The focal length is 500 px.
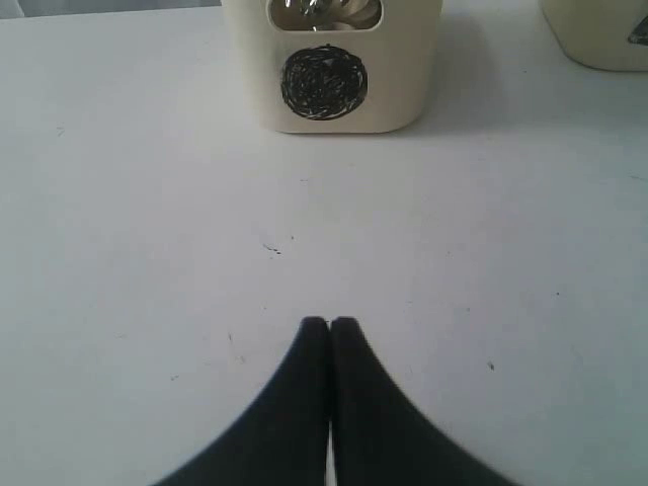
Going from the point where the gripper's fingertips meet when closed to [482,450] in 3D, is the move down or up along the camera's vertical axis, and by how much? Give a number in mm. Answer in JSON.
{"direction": "down", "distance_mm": 73}

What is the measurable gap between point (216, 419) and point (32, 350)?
0.387 feet

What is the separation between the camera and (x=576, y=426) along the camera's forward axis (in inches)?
9.25

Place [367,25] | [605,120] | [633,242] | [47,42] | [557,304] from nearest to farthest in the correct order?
[557,304] → [633,242] → [367,25] → [605,120] → [47,42]

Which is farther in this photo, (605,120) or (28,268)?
(605,120)

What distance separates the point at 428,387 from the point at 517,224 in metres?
0.14

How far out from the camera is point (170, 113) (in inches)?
18.51

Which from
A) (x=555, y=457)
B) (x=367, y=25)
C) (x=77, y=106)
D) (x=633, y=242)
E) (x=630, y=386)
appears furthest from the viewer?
(x=77, y=106)

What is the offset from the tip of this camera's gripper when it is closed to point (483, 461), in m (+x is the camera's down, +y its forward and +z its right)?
(0.076, 0.106, 0.071)

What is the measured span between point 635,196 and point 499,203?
9.4 cm

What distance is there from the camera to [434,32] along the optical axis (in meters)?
0.38

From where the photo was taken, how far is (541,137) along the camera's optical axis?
0.41m

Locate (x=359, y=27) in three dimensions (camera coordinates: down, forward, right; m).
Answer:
(-0.137, 0.355, 0.027)

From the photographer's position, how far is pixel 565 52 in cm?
50.2

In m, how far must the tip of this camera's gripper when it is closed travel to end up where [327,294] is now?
0.18

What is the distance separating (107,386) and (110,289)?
0.228 ft

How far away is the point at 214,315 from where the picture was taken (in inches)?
11.55

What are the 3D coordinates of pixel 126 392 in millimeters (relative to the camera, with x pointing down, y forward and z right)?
(89, 260, -101)

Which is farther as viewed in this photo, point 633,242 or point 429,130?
point 429,130

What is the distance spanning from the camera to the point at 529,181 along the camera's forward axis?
0.37 metres

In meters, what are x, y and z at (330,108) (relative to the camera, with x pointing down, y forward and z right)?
(-0.090, 0.400, 0.007)

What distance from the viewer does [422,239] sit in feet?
1.09

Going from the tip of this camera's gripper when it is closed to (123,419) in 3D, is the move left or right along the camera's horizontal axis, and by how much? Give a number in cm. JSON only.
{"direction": "left", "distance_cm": 10.0}

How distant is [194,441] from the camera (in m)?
0.24

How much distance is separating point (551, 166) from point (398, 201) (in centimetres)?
12.4

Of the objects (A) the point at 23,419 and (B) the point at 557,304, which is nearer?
(A) the point at 23,419

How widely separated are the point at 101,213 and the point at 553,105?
0.39 meters
